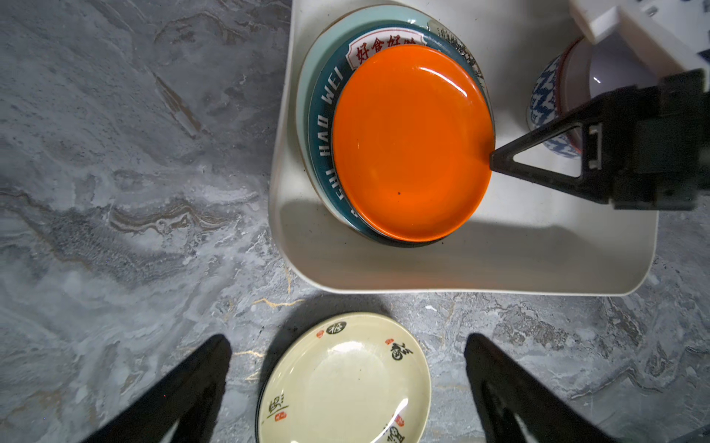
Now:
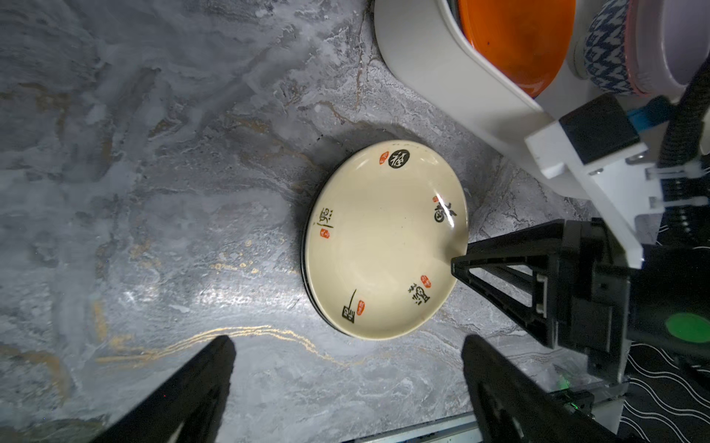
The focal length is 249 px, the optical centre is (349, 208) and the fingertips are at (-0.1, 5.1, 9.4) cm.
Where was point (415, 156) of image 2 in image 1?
[351, 322]
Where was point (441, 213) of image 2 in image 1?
[398, 352]
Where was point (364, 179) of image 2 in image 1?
[307, 356]
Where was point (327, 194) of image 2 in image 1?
[272, 388]
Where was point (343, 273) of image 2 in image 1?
[309, 441]
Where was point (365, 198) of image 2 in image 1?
[314, 367]
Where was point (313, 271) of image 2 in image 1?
out of view
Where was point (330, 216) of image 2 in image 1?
[281, 401]
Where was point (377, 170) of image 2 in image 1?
[317, 343]
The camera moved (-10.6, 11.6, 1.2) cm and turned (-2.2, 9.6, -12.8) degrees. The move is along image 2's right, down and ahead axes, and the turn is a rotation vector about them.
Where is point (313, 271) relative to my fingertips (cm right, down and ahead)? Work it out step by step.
Same point in image 1: out of view, so can't triangulate
Estimated depth ≈ 17.5 cm
Right of the camera ≈ -2.6 cm
Down from the camera ≈ 4.1 cm
From the fingertips = (right, down, depth) − fingertips = (-2.6, 4.1, 17.5) − (-0.1, 5.1, 9.4) = (-2.5, -1.0, 8.1) cm
Would the fingertips close on that exact spot? no
